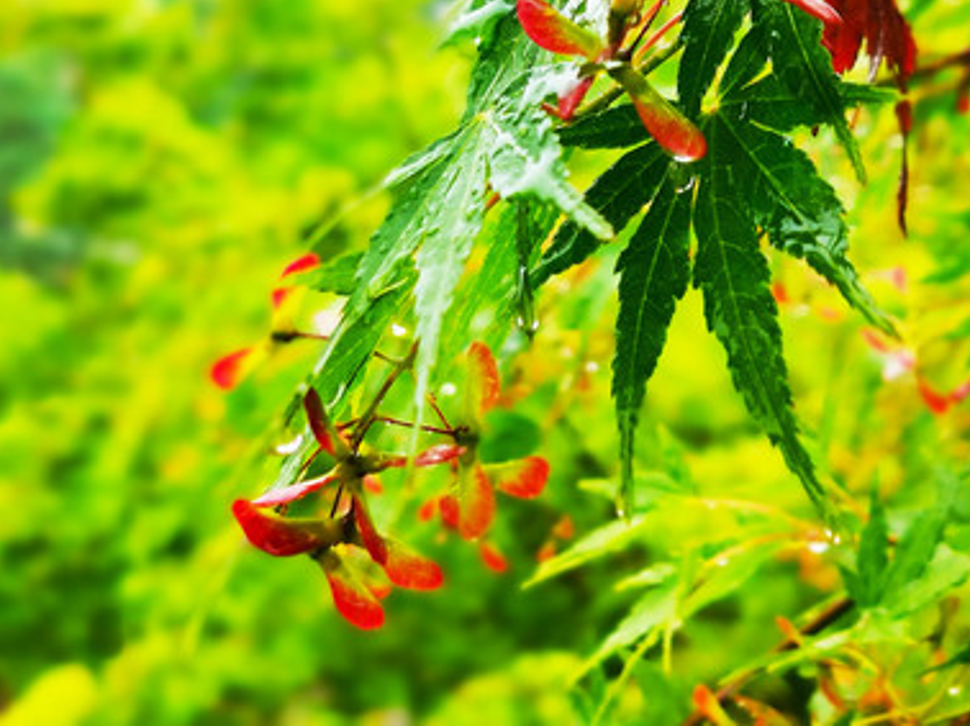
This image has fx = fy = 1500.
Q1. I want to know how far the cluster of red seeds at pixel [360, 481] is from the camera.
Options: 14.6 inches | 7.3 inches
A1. 7.3 inches

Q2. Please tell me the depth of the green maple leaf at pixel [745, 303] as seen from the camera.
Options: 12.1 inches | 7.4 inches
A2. 7.4 inches

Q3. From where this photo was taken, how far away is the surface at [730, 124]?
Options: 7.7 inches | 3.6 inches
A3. 7.7 inches

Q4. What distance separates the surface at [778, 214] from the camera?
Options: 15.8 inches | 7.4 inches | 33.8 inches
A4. 7.4 inches

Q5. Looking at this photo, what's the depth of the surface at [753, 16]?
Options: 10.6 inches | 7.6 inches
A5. 7.6 inches

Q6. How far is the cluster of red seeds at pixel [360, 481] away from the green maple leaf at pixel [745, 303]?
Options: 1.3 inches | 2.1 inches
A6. 2.1 inches

